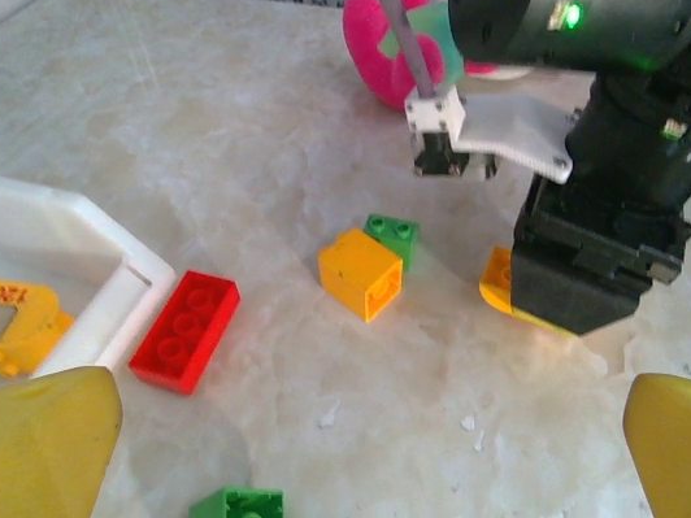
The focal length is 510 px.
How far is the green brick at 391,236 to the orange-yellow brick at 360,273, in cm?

around 3.3 cm

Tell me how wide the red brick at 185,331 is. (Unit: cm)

around 3.5 cm

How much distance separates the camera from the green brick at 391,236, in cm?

around 30.9 cm

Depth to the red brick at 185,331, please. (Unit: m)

around 0.277 m

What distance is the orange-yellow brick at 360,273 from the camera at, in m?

around 0.289 m

